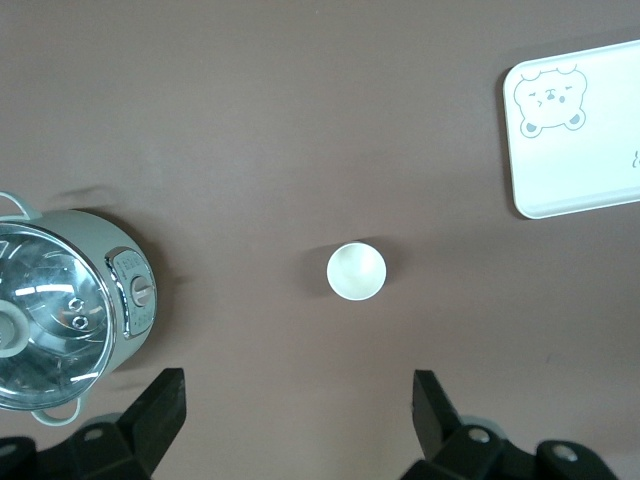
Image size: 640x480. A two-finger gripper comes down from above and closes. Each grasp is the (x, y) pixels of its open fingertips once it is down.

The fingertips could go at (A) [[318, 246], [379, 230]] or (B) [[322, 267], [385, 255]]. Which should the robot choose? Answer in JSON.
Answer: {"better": "B", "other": "slips"}

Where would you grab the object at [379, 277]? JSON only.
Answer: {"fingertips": [[324, 277], [386, 258]]}

